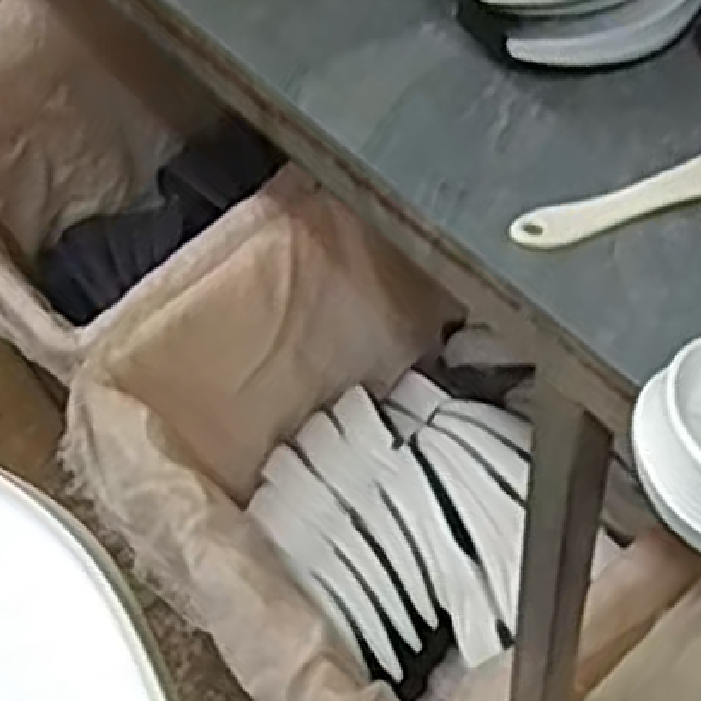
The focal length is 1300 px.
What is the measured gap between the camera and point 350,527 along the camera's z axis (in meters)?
1.210

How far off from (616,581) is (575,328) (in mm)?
440

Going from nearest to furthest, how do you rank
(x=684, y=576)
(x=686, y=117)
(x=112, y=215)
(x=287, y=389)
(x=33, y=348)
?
(x=686, y=117) < (x=684, y=576) < (x=33, y=348) < (x=287, y=389) < (x=112, y=215)

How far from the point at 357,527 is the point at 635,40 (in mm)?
654

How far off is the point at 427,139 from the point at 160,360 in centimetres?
55.1

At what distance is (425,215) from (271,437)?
2.370 feet

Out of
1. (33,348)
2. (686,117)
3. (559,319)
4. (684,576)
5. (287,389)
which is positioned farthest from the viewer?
(287,389)

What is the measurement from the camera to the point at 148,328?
1124 mm

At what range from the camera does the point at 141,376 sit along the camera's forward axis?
1.133 meters

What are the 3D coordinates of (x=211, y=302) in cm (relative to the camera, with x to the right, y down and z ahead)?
(-12.2, -4.2, 114.6)

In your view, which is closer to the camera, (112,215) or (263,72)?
(263,72)

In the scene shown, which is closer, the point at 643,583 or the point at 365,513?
the point at 643,583

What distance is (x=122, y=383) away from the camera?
3.674 feet

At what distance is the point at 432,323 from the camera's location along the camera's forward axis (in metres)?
1.373

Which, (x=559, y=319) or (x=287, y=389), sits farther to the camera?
(x=287, y=389)

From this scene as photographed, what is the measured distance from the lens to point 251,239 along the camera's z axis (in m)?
1.148

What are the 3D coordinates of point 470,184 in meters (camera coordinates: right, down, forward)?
(0.057, -0.079, 0.613)

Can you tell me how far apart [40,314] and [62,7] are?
0.418 meters

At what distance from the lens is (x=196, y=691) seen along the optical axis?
1491 mm

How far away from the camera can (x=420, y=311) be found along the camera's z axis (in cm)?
134.5

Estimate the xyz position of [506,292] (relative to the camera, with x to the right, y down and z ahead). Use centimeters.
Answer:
(6.9, -2.6, 57.7)

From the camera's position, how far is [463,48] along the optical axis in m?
0.674

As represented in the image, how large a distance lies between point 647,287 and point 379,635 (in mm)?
638
